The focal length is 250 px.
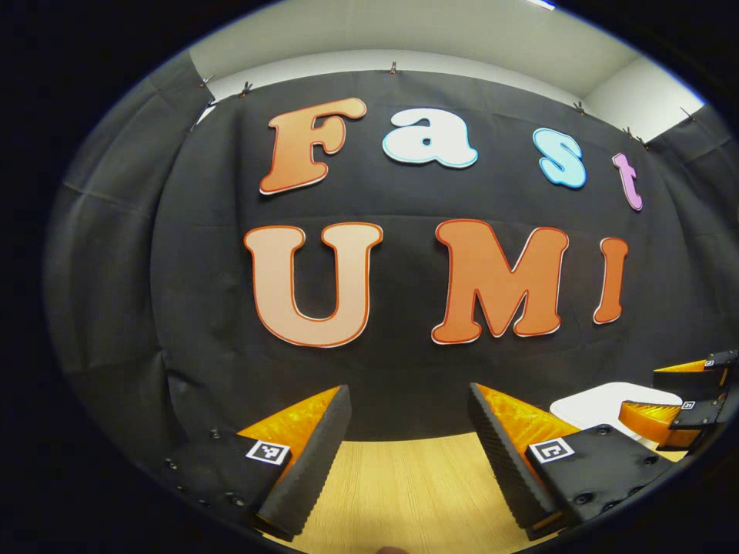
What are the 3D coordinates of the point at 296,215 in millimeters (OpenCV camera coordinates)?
(-157, -146, 494)

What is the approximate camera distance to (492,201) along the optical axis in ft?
1.522

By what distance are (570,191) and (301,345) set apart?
776mm

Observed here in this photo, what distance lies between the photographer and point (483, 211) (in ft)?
1.524

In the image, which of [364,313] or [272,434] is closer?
[272,434]

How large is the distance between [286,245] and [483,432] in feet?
1.614

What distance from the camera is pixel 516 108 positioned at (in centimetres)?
44.5

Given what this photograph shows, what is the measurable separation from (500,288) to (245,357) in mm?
597

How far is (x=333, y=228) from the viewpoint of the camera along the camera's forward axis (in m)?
0.483

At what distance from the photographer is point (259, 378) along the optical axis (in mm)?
491

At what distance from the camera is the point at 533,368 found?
46.2cm

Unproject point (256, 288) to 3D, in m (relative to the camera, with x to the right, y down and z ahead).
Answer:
(-0.248, 0.028, 0.499)

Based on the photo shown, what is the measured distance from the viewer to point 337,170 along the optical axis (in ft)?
1.606

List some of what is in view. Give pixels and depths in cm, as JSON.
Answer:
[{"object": "black cloth wall", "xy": [407, 369], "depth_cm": 47.7}]

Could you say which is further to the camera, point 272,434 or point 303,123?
point 303,123

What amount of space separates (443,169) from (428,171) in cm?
3.3

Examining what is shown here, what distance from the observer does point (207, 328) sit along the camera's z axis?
0.487 meters
